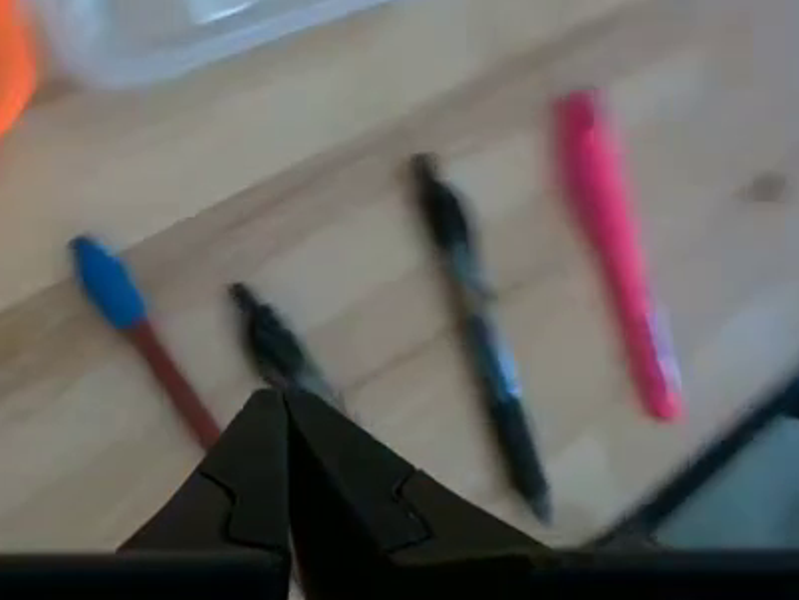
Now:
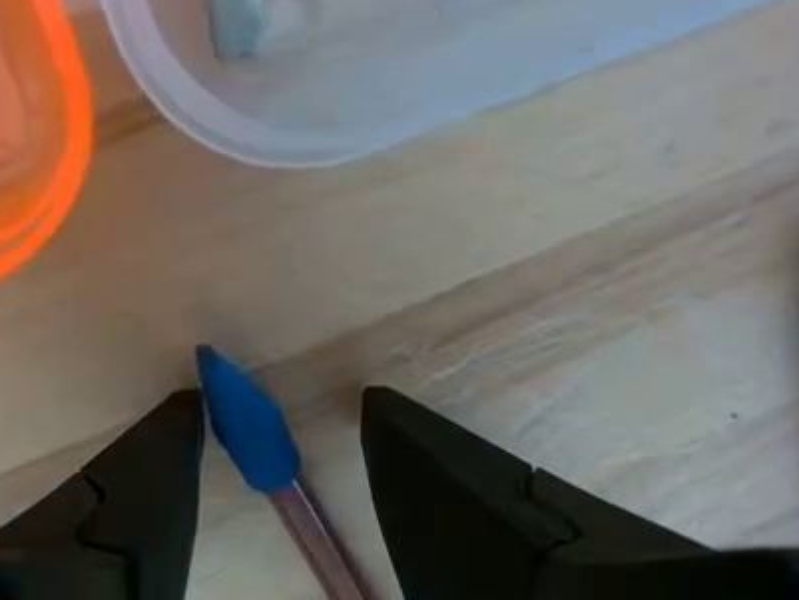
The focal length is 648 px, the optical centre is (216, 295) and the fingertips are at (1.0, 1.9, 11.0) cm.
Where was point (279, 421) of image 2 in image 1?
[129, 282]
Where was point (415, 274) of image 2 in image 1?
[203, 189]
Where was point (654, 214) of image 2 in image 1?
[325, 157]
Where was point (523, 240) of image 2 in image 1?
[260, 166]
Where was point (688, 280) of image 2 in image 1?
[350, 195]
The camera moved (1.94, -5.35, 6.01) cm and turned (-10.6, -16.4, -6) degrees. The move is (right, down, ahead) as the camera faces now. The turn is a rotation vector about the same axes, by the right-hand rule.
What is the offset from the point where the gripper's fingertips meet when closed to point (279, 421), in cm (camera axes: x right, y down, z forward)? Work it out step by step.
Same point in image 1: (129, 282)
Lens distortion: small
With the camera's turn undone = (129, 282) rotated by (10.6, 16.4, 6) degrees = (324, 160)
Shift in y = 160 − 421 = -261 px
Pixels from centre = 160 − 295 = -135 px
Depth = (focal length × move down − pixels from centre × move ahead) / shift = (648 × (-5.35) − (-135) × 6.01) / (-261) = (-3466.8 − (-811.35)) / (-261) = -2655.45 / (-261) = 10.2 cm
Right of the camera = (x − centre x) × depth / focal length = (279 − 216) × 10.2 / 648 = 1.0 cm
Down from the camera = (y − centre y) × depth / focal length = (421 − 295) × 10.2 / 648 = 2.0 cm
Offset = (right, down, depth) − fingertips = (1.0, 2.0, 10.2) − (1.0, 1.9, 11.0) = (0.0, 0.1, -0.8) cm
Between the fingers? yes
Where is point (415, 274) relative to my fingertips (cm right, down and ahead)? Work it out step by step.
Same point in image 1: (203, 189)
Lens distortion: small
With the camera's turn undone = (203, 189) rotated by (10.6, 16.4, 6) degrees = (416, 62)
Shift in y = 62 − 274 = -212 px
Pixels from centre = 62 − 295 = -233 px
Depth = (focal length × move down − pixels from centre × move ahead) / shift = (648 × (-5.35) − (-233) × 6.01) / (-212) = (-3466.8 − (-1400.33)) / (-212) = -2066.47 / (-212) = 9.7 cm
Right of the camera = (x − centre x) × depth / focal length = (415 − 216) × 9.7 / 648 = 3.0 cm
Down from the camera = (y − centre y) × depth / focal length = (274 − 295) × 9.7 / 648 = -0.3 cm
Offset = (right, down, depth) − fingertips = (3.0, -0.3, 9.7) − (1.0, 1.9, 11.0) = (2.0, -2.2, -1.3) cm
Between the fingers? no
